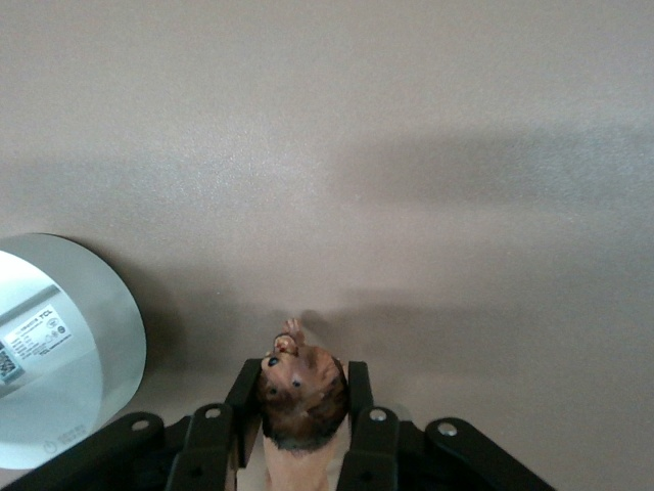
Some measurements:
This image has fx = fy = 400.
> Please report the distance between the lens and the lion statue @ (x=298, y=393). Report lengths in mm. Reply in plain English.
The distance from the camera to the lion statue @ (x=298, y=393) comes out to 128mm.
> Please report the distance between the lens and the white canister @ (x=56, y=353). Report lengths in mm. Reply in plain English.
The distance from the camera to the white canister @ (x=56, y=353) comes out to 189mm.
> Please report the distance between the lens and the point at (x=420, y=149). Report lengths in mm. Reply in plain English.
The distance from the camera to the point at (x=420, y=149) comes out to 185mm.
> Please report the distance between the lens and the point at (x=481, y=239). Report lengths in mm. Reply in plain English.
The distance from the camera to the point at (x=481, y=239) comes out to 190mm.
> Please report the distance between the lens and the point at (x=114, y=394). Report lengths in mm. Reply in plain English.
The distance from the camera to the point at (x=114, y=394) comes out to 200mm.
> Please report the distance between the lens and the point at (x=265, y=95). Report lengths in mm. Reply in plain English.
The distance from the camera to the point at (x=265, y=95) comes out to 188mm.
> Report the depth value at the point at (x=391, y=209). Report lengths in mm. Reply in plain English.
Relative to the camera, the point at (x=391, y=209) sits at a depth of 192mm.
